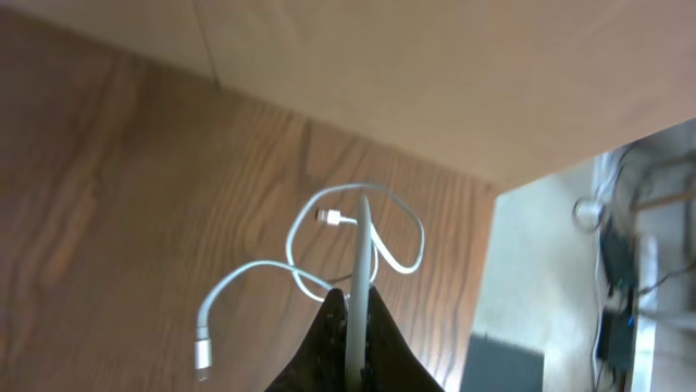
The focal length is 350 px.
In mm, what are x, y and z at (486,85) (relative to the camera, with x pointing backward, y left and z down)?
(-307, -124, -95)

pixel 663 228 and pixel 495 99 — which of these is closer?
pixel 495 99

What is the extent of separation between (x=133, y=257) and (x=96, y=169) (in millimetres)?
109

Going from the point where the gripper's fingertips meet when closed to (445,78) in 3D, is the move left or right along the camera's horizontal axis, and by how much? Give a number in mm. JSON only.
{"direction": "right", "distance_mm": 91}

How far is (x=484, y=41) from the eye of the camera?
0.863ft

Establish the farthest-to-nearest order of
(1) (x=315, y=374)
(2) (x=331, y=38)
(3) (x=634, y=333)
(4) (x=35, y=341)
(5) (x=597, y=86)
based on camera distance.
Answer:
1. (3) (x=634, y=333)
2. (4) (x=35, y=341)
3. (2) (x=331, y=38)
4. (5) (x=597, y=86)
5. (1) (x=315, y=374)

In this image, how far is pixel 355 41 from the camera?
0.308 m

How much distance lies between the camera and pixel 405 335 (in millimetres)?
409

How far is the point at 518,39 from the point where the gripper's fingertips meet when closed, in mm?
248

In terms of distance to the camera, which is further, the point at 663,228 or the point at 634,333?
the point at 663,228

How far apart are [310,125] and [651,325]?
1643mm

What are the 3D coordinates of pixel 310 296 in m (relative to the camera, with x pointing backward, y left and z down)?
(-0.400, 0.039, 0.116)

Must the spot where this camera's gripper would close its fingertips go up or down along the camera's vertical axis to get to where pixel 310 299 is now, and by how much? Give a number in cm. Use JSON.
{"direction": "down", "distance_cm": 8.5}

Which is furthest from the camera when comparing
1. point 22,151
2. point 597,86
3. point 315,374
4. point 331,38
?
point 22,151

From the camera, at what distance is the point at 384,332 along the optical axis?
6.8 cm

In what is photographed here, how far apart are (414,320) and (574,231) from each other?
54.43 inches

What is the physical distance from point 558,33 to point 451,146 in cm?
19.2

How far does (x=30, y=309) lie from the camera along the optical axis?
1.146ft

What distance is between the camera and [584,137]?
326 millimetres

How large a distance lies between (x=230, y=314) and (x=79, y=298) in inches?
5.95

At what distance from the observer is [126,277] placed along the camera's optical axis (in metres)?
0.371

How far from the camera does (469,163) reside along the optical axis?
1.463 feet

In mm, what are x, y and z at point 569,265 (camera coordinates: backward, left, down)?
(-1422, -913, 287)

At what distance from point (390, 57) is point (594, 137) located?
0.201 metres

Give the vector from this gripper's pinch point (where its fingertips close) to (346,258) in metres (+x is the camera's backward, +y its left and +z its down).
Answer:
(-0.323, -0.002, 0.041)

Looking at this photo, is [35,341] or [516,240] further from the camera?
[516,240]

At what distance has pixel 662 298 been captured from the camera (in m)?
1.426
